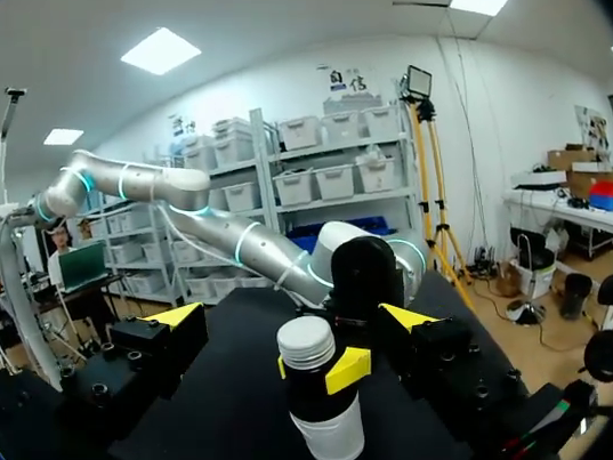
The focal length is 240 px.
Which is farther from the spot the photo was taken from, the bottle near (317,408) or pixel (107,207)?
pixel (107,207)
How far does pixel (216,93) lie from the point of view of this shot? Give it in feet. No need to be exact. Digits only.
8
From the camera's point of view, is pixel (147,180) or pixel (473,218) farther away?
pixel (473,218)
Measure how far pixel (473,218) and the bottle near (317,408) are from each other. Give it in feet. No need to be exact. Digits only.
8
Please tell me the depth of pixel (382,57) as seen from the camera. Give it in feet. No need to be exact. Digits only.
6
